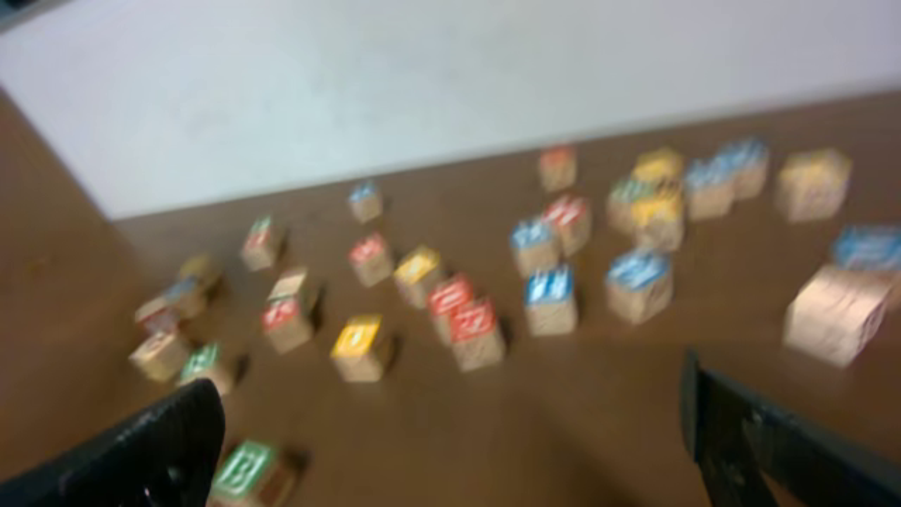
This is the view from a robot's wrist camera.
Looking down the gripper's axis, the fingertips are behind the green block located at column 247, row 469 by 119 millimeters.
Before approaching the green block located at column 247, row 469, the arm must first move 119 millimeters left and 159 millimeters down.
